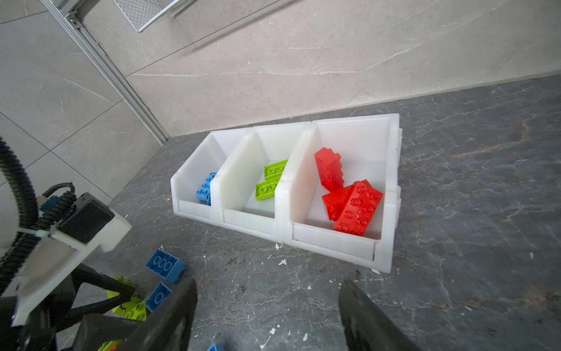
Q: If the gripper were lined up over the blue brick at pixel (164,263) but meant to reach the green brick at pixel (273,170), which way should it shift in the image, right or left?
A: Right
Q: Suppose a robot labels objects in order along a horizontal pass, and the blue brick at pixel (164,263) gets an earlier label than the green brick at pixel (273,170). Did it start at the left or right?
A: Left
